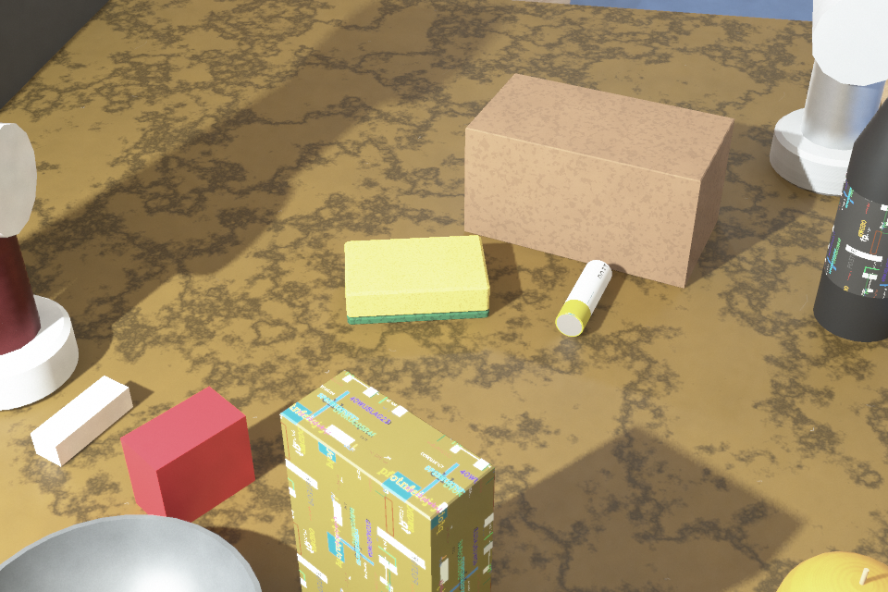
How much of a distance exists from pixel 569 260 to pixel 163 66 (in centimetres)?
50.9

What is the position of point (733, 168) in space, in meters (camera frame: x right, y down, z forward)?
(0.254, -0.111, 1.009)

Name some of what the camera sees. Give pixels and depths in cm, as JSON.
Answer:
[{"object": "box", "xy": [596, 177], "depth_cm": 85.0}, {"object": "battery", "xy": [584, 298], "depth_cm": 83.1}]

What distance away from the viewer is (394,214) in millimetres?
955

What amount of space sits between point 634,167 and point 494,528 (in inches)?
11.50

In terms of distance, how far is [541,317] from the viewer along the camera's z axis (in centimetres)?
84.6

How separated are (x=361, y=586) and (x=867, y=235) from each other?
1.408 feet

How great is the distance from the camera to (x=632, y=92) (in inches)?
44.10

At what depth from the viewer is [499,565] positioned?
0.667 m

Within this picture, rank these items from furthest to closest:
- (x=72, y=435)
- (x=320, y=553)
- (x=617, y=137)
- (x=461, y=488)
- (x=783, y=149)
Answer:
(x=783, y=149), (x=617, y=137), (x=72, y=435), (x=320, y=553), (x=461, y=488)

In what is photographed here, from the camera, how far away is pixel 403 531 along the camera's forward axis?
0.501 meters

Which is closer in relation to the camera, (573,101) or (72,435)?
(72,435)

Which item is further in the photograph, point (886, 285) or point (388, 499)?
point (886, 285)

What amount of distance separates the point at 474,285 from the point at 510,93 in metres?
0.179

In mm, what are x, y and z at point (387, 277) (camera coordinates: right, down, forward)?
(-41, -14, 838)

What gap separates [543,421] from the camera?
0.761 metres

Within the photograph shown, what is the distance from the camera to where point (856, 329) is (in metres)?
0.818

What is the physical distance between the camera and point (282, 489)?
714 millimetres
